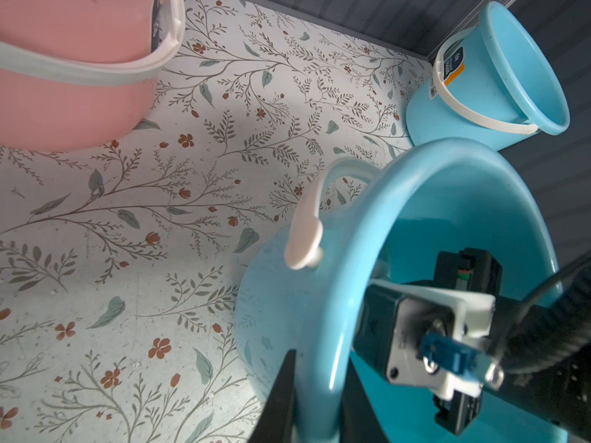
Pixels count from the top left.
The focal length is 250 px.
Question: What's the z-distance of the spot at pixel (310, 43) from the camera (cm)?
Answer: Approximately 43.0 cm.

Question: Does the tilted light-blue plastic bucket located at (356, 237) sit beyond the 4.1 cm mark from the camera?
Answer: Yes.

Question: What's the range from the camera to the spot at pixel (520, 90) (cm)?
Answer: Approximately 29.6 cm.

